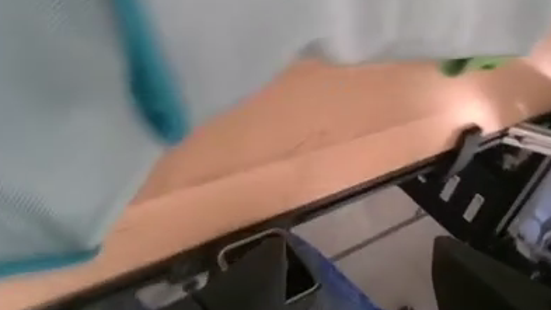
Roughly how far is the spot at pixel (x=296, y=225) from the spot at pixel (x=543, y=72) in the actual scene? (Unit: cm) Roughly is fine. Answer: ~27 cm
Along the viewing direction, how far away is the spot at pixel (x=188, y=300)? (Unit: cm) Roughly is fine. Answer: ~7 cm
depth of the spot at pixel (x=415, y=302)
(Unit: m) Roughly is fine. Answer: ~4.18 m
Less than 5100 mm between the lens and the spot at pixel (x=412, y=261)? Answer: Yes
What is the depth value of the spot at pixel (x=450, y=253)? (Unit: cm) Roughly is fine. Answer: ~9 cm
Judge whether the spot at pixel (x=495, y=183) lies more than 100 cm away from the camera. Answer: No
